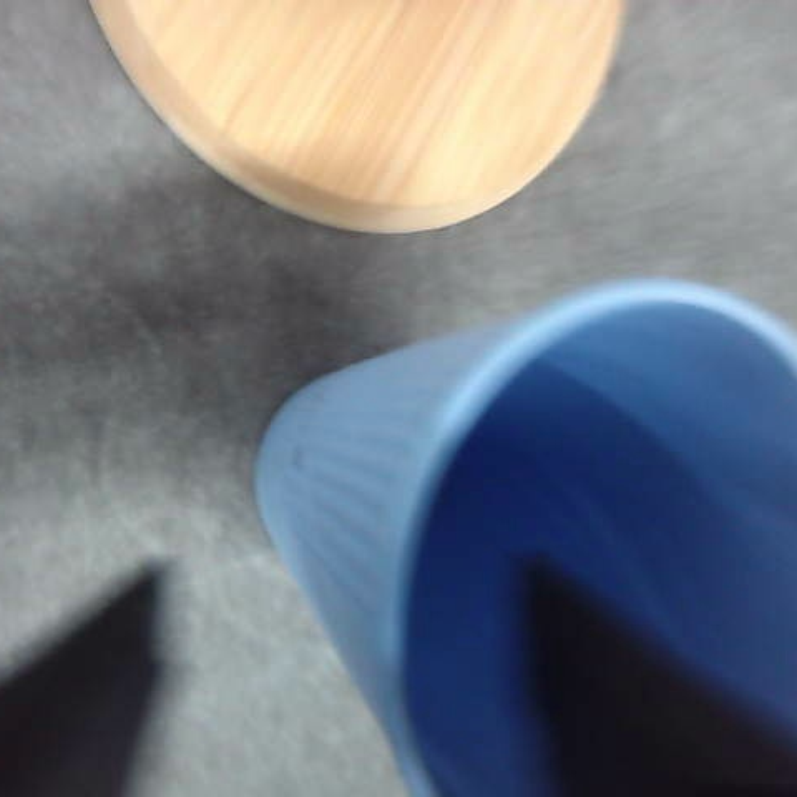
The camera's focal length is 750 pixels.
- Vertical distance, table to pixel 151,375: 0.0 centimeters
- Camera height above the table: 18.8 centimeters
